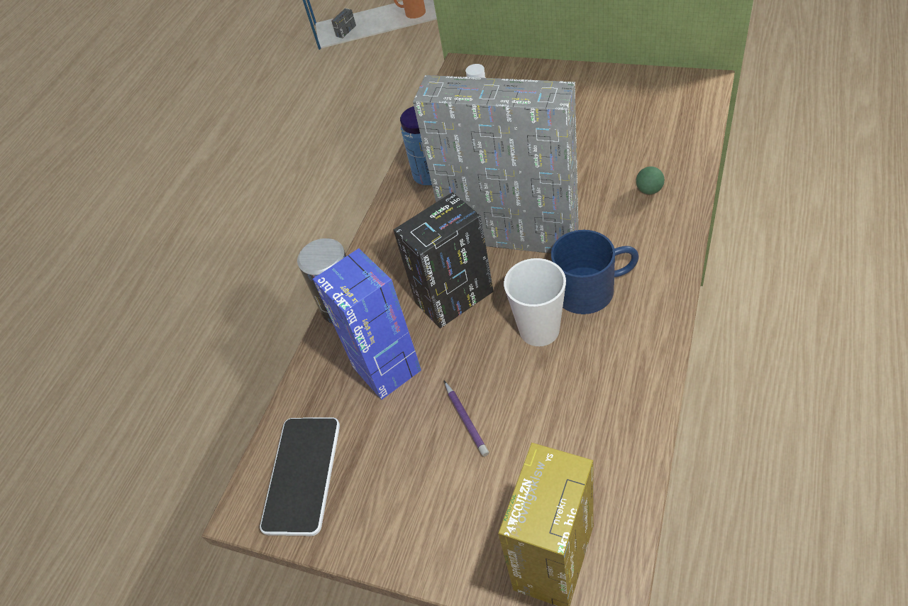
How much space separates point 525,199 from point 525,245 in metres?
0.098

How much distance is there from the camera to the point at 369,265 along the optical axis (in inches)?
35.80

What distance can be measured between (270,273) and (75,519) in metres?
0.746

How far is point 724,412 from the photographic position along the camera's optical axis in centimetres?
159.9

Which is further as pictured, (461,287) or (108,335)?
(108,335)

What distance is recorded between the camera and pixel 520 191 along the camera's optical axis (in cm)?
105.4

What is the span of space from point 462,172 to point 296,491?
0.478 meters

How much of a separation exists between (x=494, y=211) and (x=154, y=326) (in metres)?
1.230

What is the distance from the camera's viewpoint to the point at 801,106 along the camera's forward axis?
2134 millimetres

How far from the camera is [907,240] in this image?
1.801 meters

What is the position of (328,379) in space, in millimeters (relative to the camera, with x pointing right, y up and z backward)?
(-175, -107, -1060)

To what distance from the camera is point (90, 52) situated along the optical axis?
287.7 centimetres

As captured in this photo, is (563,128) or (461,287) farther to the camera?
(461,287)

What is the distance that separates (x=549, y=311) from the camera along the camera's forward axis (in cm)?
97.0

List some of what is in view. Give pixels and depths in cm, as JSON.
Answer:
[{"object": "pen", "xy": [467, 421], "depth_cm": 97.7}]

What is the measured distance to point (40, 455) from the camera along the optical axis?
1785mm

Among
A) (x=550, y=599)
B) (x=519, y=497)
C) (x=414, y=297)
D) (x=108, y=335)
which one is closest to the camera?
(x=519, y=497)

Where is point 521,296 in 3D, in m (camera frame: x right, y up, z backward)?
(0.092, 0.008, -1.037)
